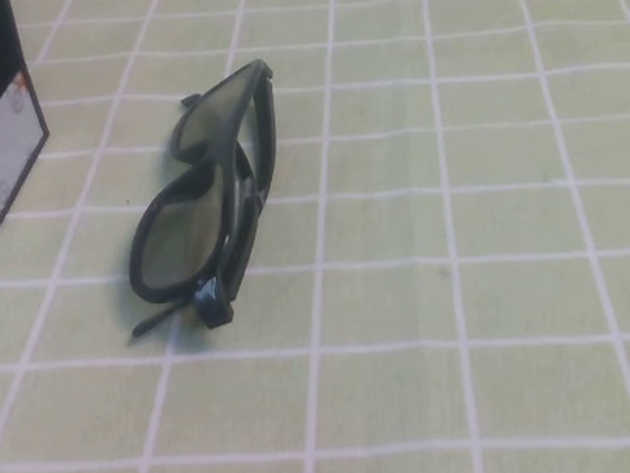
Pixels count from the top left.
The camera depth at the spot at column 70, row 185 is 0.384 metres.
When the spot at column 11, row 456 and the spot at column 97, row 165 are compared by camera distance, the farther is the spot at column 97, row 165.
The photo places the spot at column 164, row 213 at a depth of 0.361 metres.
The spot at column 11, row 456 lies at a distance from the spot at column 70, row 185 of about 0.130 metres.
The spot at column 551, row 220 lies at roughly 0.337 metres from the camera.
The camera sees the spot at column 501, row 187 at a depth of 0.354 metres.
